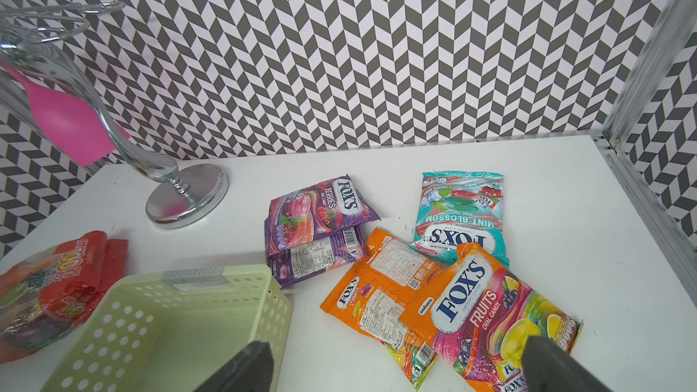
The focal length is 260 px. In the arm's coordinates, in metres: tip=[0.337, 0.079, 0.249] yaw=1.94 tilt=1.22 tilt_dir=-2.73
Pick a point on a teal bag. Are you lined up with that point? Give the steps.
Teal bag: at (460, 212)
Going straight down, the gripper lands: below the picture
Offset right in the picture ≈ 0.093 m
Offset up in the picture ≈ 0.229 m
Picture right, in the arm's axes = (cos(yaw), sin(yaw)) = (cos(1.94), sin(1.94)) = (-0.361, 0.933)
Picture up, in the arm's axes = (-sin(yaw), cos(yaw)) = (-0.933, -0.361)
Move = offset right × picture right + offset up × picture up = 0.093 × (-0.361, 0.933) + 0.229 × (-0.933, -0.361) = (-0.247, 0.004) m
New position = tip + move = (0.337, 0.079) + (-0.247, 0.004) = (0.090, 0.083) m
Distance to move = √((-0.247)² + 0.004²) = 0.247 m
Lined up (within 0.02 m)? 0.247 ≥ 0.02, so no
